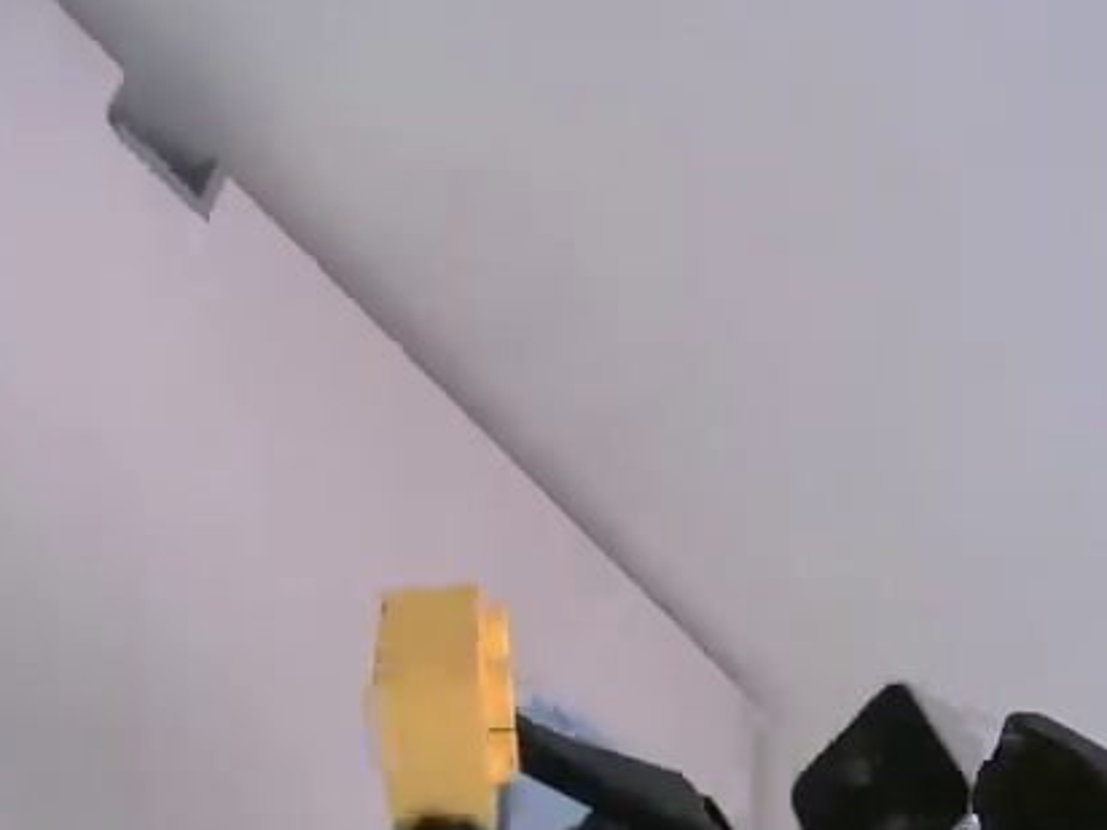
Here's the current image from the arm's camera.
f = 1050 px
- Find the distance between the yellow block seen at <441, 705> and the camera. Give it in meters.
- Estimated at 0.183 m.
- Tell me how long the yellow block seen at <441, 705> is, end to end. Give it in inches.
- 1.6 in, roughly.
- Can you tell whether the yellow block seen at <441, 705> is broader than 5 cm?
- no
